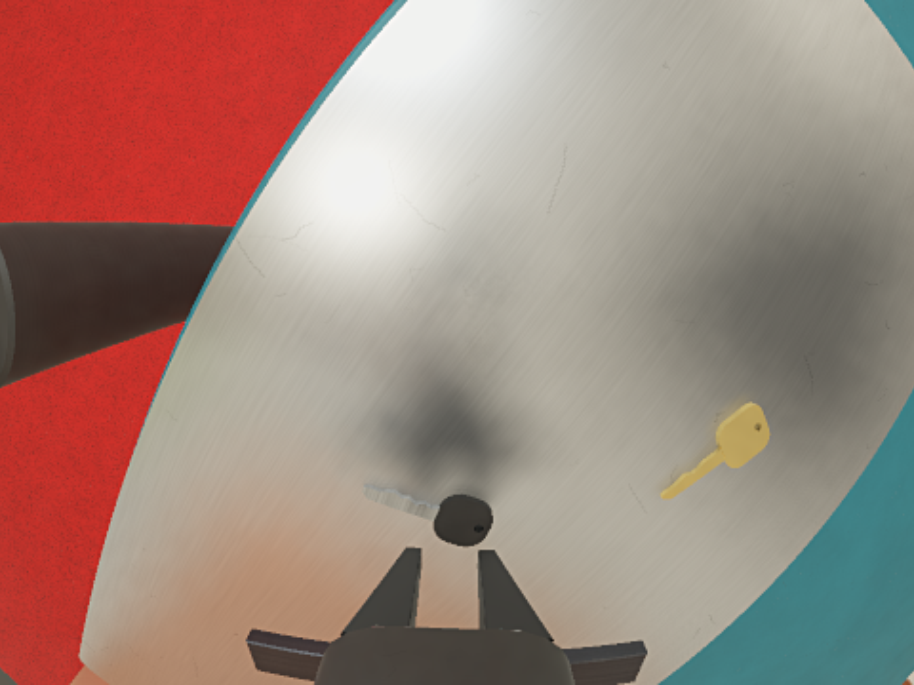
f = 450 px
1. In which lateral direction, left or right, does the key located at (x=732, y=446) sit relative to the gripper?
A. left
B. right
B. right
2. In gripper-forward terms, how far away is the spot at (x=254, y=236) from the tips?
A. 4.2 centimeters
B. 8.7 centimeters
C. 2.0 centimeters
C. 2.0 centimeters
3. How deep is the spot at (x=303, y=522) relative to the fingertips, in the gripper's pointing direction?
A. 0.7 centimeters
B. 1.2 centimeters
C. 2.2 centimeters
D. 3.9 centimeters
C. 2.2 centimeters
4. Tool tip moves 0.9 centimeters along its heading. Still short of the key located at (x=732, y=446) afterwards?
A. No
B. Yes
B. Yes
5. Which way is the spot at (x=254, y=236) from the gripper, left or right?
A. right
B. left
B. left
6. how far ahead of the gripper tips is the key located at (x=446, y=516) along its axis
1.8 centimeters
